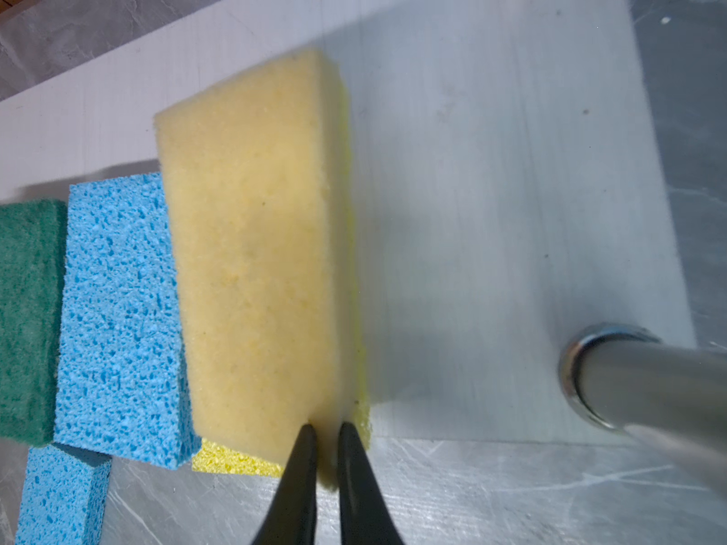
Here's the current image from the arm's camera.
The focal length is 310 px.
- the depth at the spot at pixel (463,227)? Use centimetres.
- 11.8 cm
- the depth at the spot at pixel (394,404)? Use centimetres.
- 12.1 cm
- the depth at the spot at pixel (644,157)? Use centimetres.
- 10.8 cm
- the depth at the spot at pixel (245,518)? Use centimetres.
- 19.8 cm
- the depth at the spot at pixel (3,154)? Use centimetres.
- 17.5 cm
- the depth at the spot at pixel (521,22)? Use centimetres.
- 11.7 cm
